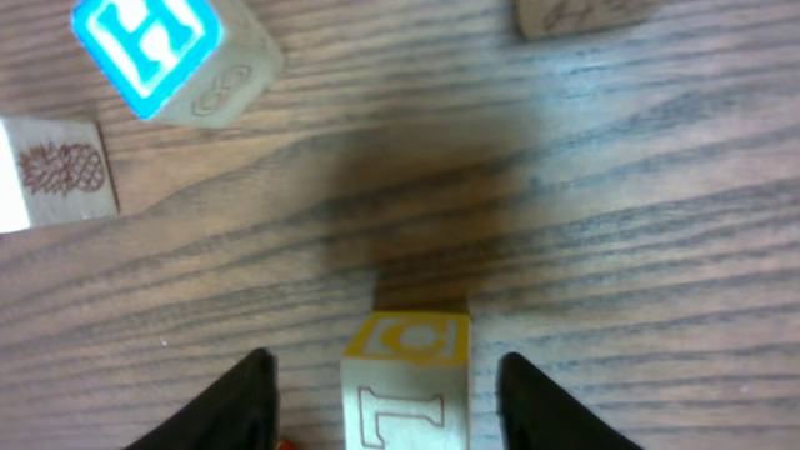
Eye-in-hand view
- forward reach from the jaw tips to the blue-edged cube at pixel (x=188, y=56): 0.025 m
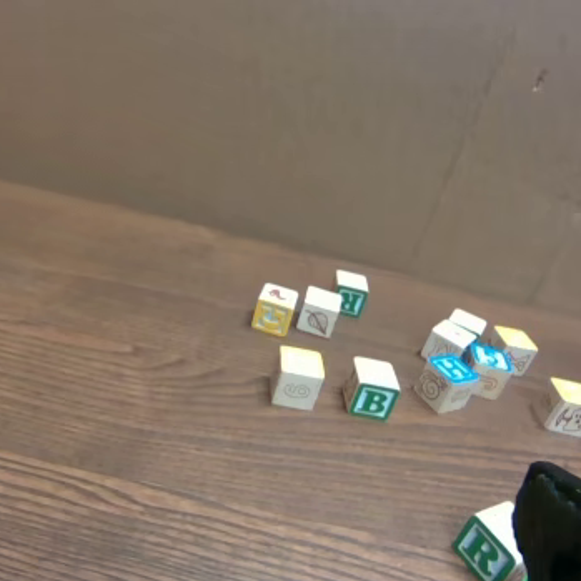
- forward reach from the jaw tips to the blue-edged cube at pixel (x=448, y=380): 0.268 m
